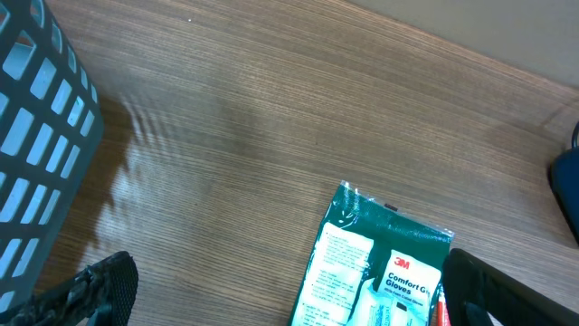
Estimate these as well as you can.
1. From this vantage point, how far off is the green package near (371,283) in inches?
11.1 inches
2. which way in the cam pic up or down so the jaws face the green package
down
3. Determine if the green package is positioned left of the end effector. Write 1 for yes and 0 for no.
0
